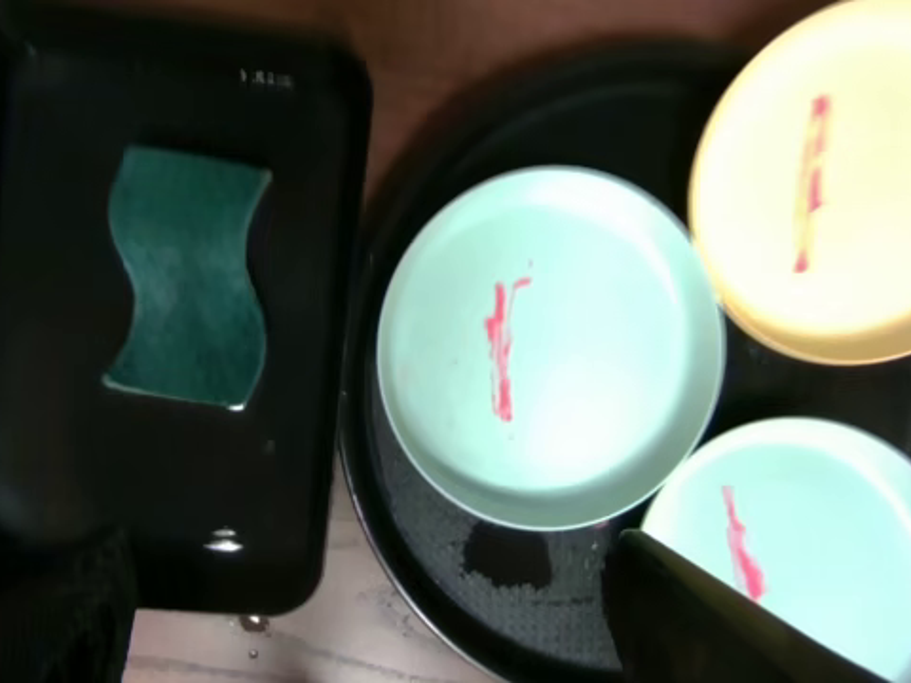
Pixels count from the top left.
Scanning sideways across the image, starting from which edge, right or left, would the green sponge turn up later? Right.
Which of the image's two halves, left or right, should you print if you want the green sponge in the print? Left.
